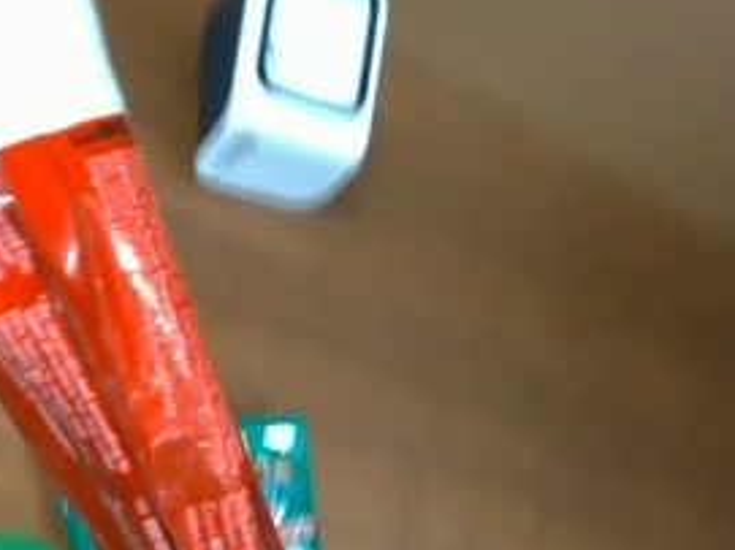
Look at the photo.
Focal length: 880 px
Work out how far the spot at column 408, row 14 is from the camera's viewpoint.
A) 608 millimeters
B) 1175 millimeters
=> A
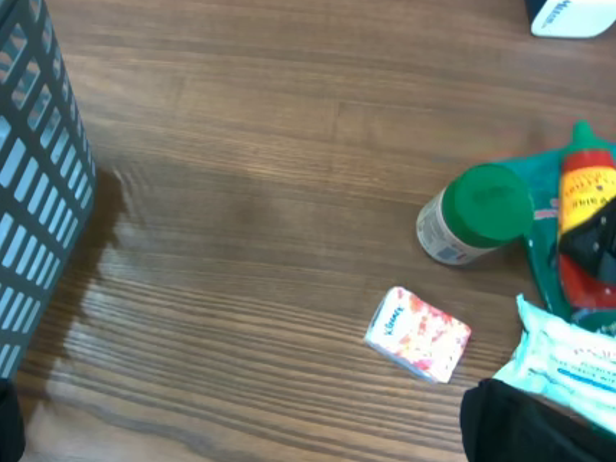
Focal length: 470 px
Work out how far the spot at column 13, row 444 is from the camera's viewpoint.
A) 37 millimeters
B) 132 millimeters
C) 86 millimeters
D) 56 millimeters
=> C
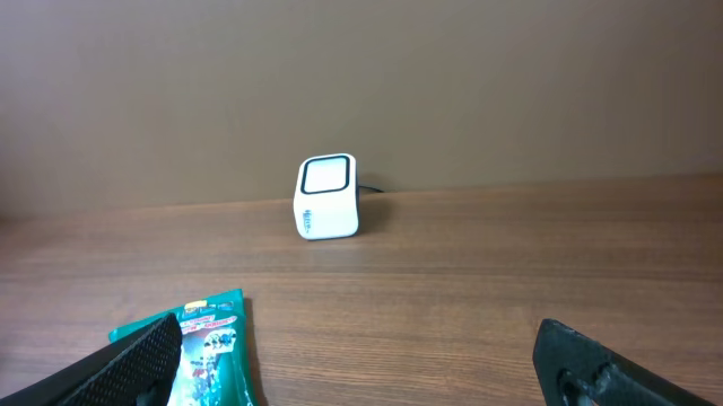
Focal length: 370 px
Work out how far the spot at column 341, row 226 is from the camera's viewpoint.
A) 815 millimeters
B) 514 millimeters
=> B
